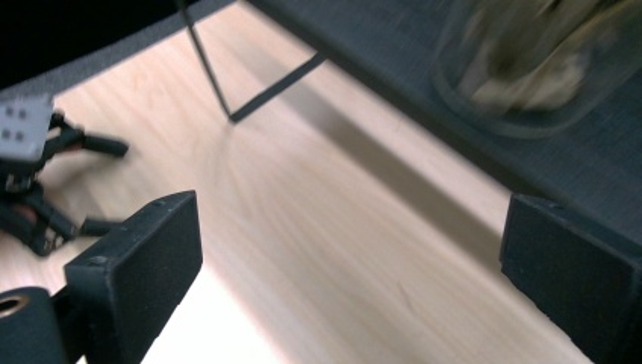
Pixel (267, 119) lies at a distance from the thin black leg near (208, 69) of about 3.7 in.
Of pixel (350, 134) and the thin black leg near (208, 69), the one in front from the camera's view is the thin black leg near (208, 69).
Measured from the camera, pixel (202, 150) is 15.0 in away.
Along the camera's viewing axis, pixel (386, 112) is 16.1 in out.
The distance from the camera to pixel (267, 119) is 15.8 in.
